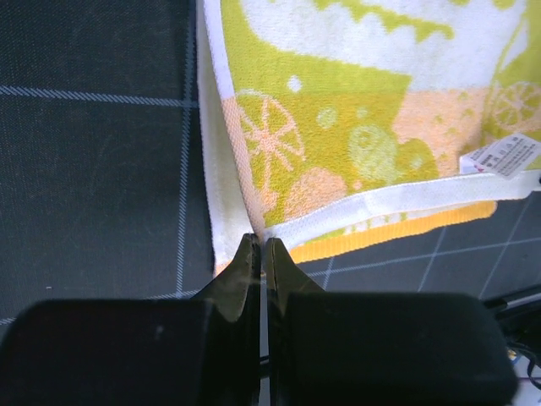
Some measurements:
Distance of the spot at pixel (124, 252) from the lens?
~16.7 centimetres
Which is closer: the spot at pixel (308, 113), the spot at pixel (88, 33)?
the spot at pixel (88, 33)
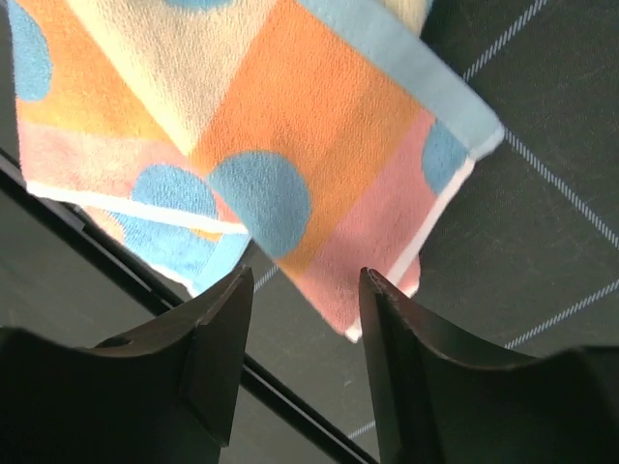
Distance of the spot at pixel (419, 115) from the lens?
~14.0 centimetres
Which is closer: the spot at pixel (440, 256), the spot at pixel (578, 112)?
the spot at pixel (578, 112)
